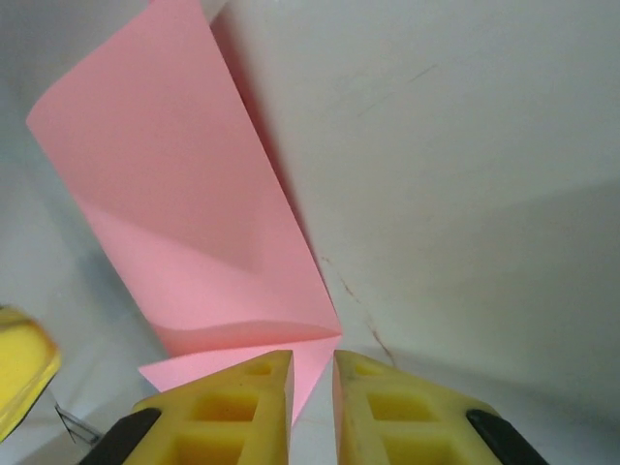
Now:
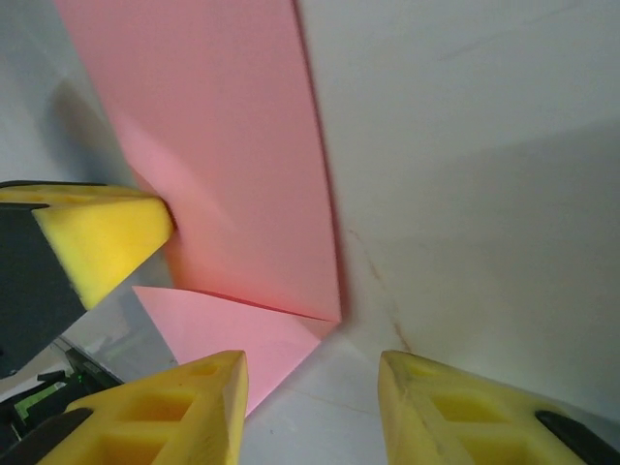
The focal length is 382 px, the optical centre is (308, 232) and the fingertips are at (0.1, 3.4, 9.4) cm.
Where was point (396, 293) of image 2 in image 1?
[368, 304]
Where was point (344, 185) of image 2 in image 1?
[311, 220]
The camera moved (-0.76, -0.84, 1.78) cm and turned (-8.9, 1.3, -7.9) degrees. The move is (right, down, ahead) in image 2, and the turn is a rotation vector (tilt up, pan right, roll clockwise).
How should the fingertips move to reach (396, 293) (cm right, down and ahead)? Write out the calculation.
Same point in image 1: (368, 304)
Lens distortion: small
Corrected for the turn = (368, 304) rotated by (8.9, -1.3, 7.9) degrees = (352, 251)
Disparity in x = 352 - 396 = -44 px
Pixels from centre = 352 - 308 = 44 px
Depth = (focal length · move right - pixels from centre · move ahead) / disparity = (382 · (-0.76) - 44 · 1.78) / (-44) = (-290.32 - 78.32) / (-44) = -368.64 / (-44) = 8.4 cm
Right of the camera = (x - centre x) · depth / focal length = (396 - 308) · 8.4 / 382 = 1.9 cm
Down from the camera = (y - centre y) · depth / focal length = (293 - 232) · 8.4 / 382 = 1.3 cm
From the fingertips = (right, down, depth) - fingertips = (1.9, 1.3, 8.4) - (0.1, 3.4, 9.4) = (1.8, -2.1, -1.0) cm
If I closed now, would that point be between the fingertips? no
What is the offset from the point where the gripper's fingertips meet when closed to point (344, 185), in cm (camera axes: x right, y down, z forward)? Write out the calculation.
Same point in image 1: (311, 220)
Lens distortion: small
Corrected for the turn = (311, 220) rotated by (8.9, -1.3, 7.9) degrees = (308, 160)
Disparity in x = 308 - 344 = -36 px
Pixels from centre = 308 - 308 = 0 px
Depth = (focal length · move right - pixels from centre · move ahead) / disparity = (382 · (-0.76) - 0 · 1.78) / (-36) = (-290.32 - 0) / (-36) = -290.32 / (-36) = 8.1 cm
Right of the camera = (x - centre x) · depth / focal length = (344 - 308) · 8.1 / 382 = 0.8 cm
Down from the camera = (y - centre y) · depth / focal length = (185 - 232) · 8.1 / 382 = -1.0 cm
From the fingertips = (right, down, depth) - fingertips = (0.8, -1.0, 8.1) - (0.1, 3.4, 9.4) = (0.7, -4.4, -1.3) cm
If I closed now, would that point be between the fingertips? no
